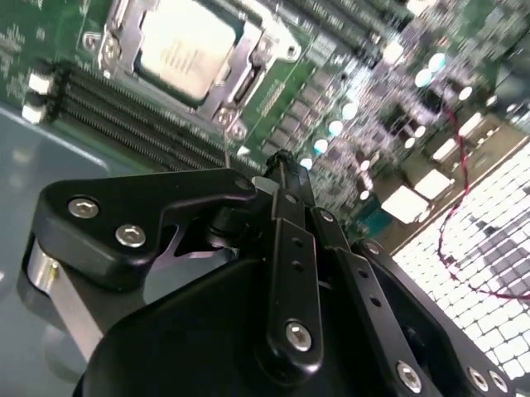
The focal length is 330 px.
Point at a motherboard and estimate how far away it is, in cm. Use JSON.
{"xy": [183, 84], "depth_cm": 18.3}
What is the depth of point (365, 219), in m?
0.233
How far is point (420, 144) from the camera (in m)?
0.202
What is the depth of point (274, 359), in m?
0.060
